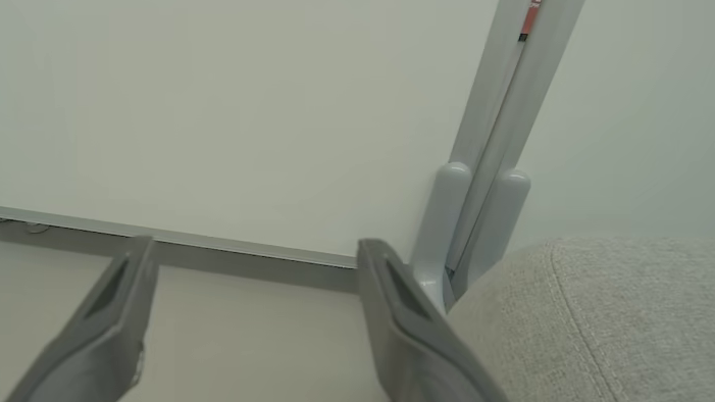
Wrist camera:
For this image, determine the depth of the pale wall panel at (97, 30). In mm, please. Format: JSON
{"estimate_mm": 517}

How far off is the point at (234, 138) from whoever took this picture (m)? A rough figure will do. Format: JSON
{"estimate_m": 0.60}

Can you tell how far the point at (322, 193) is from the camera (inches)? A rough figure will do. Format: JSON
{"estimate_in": 25}

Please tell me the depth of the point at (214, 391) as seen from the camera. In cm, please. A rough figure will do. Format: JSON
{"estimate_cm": 55}

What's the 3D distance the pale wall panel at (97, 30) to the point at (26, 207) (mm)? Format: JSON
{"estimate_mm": 290}

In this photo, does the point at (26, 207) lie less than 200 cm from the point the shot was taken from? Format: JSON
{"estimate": true}

